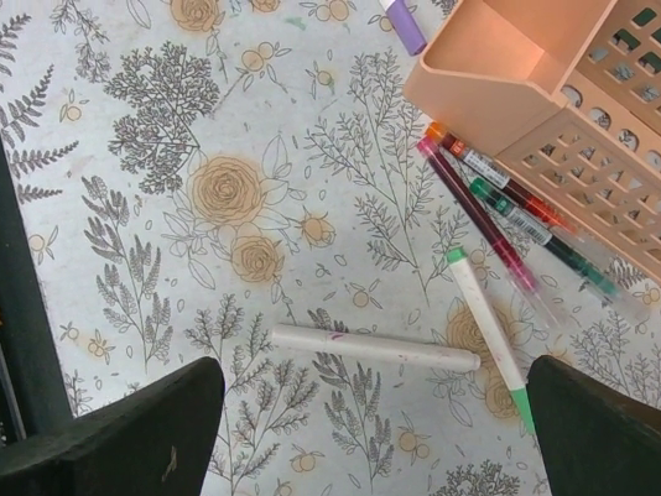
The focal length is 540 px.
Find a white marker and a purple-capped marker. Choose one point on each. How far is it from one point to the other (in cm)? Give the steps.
White marker: pixel (305, 339), depth: about 30.0 cm
Purple-capped marker: pixel (404, 31), depth: about 31.7 cm
Difference across the image: about 19.1 cm
Depth difference = 31.7 - 30.0 = 1.7 cm
Straight-line distance = sqrt(difference across the image^2 + depth difference^2) = sqrt(19.1^2 + 1.7^2) = 19.2 cm
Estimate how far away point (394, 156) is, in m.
0.321
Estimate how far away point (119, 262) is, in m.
0.292
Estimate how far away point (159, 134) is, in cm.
29.7
